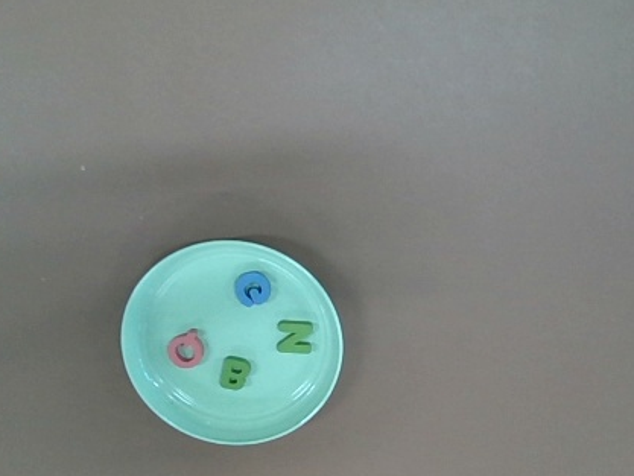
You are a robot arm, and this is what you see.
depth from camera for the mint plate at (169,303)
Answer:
54.1 cm
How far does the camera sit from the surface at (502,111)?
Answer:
50.1 cm
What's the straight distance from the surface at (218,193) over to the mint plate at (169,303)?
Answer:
11.1 cm
